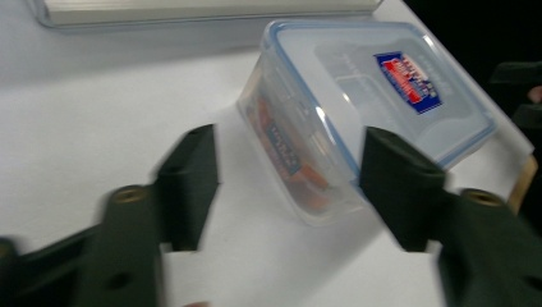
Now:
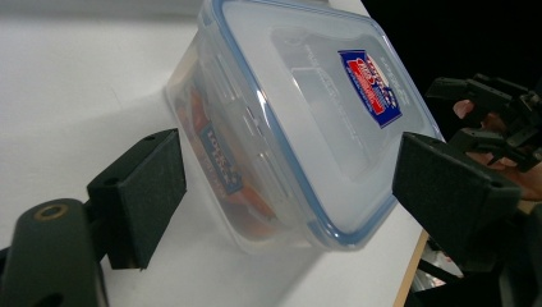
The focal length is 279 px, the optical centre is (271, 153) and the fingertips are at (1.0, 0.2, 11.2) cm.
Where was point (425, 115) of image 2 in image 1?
[474, 103]
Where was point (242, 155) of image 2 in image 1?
[298, 139]
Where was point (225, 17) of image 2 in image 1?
[279, 41]
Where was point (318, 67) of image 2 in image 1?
[355, 69]
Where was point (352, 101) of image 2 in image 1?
[388, 94]
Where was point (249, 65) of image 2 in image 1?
[299, 73]
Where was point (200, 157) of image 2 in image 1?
[267, 150]
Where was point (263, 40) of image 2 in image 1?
[309, 54]
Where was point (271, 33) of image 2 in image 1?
[315, 49]
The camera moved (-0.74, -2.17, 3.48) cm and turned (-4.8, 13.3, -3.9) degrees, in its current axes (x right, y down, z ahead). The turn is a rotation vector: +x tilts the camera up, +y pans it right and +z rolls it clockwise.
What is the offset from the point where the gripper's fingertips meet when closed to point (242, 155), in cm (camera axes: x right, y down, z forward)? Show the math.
Same point in image 1: (298, 139)
Lens distortion: small
Without the rotation = (298, 139) rotated by (4.8, -13.3, 3.9) degrees = (235, 115)
Parallax in y = 115 − 155 = -40 px
Pixels from centre = 115 − 153 = -38 px
Depth = (focal length × move down − pixels from centre × move ahead) ÷ parallax = (279 × (-2.17) − (-38) × 3.48) ÷ (-40) = (-605.43 − (-132.24)) ÷ (-40) = -473.19 ÷ (-40) = 11.8 cm
Right of the camera = (x − centre x) × depth ÷ focal length = (242 − 271) × 11.8 ÷ 279 = -1.2 cm
Down from the camera = (y − centre y) × depth ÷ focal length = (155 − 153) × 11.8 ÷ 279 = 0.1 cm
Offset = (right, down, depth) − fingertips = (-1.2, 0.1, 11.8) − (1.0, 0.2, 11.2) = (-2.2, -0.1, 0.6) cm
Between the fingers? maybe
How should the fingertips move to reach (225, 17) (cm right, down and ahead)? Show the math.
Same point in image 1: (279, 41)
Lens distortion: small
Without the rotation = (279, 41) rotated by (4.8, -13.3, 3.9) degrees = (221, 9)
Parallax in y = 9 − 17 = -8 px, too small to triangulate
Depth by eye ≈ 11.2 cm
Right of the camera = (x − centre x) × depth ÷ focal length = (225 − 271) × 11.2 ÷ 279 = -1.8 cm
Down from the camera = (y − centre y) × depth ÷ focal length = (17 − 153) × 11.2 ÷ 279 = -5.5 cm
Offset = (right, down, depth) − fingertips = (-1.8, -5.5, 11.2) − (1.0, 0.2, 11.2) = (-2.8, -5.7, 0.0) cm
Between the fingers? no
